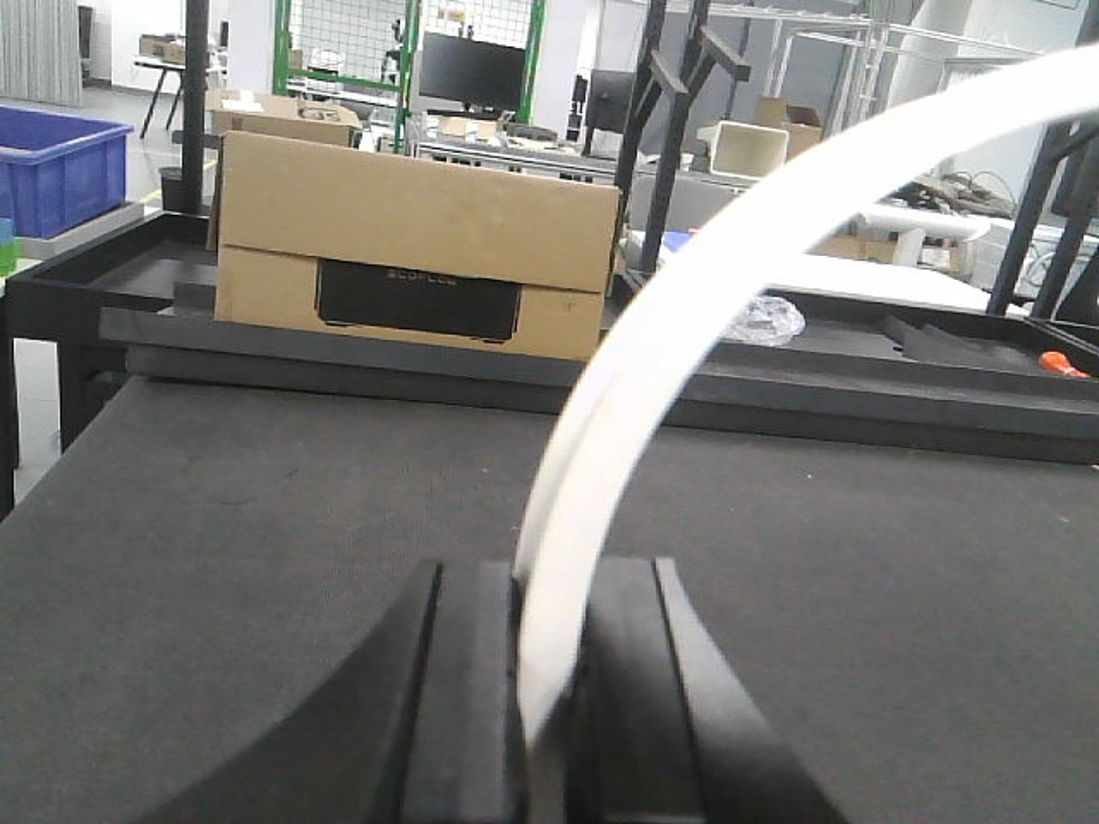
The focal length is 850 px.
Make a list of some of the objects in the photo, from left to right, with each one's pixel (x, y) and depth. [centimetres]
blue plastic crate: [59, 172], 150.6 cm
brown cardboard box: [318, 237], 98.0 cm
clear plastic bag: [768, 320], 174.6 cm
orange object: [1055, 361], 169.5 cm

